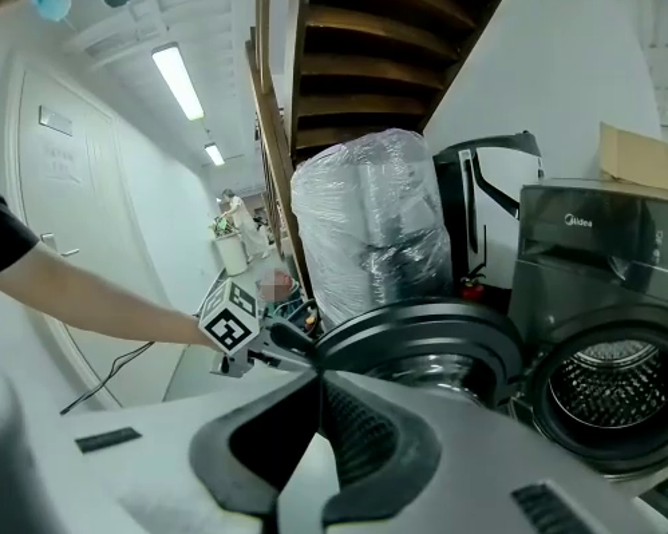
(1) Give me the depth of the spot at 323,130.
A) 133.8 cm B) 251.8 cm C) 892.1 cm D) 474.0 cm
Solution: A
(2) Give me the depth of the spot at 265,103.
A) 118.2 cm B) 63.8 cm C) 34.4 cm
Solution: A
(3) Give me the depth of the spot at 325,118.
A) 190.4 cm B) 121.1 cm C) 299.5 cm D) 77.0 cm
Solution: B
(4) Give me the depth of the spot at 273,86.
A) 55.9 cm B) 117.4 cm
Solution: B
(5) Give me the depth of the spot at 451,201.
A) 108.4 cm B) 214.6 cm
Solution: A
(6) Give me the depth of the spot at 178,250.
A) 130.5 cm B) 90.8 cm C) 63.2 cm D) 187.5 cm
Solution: D
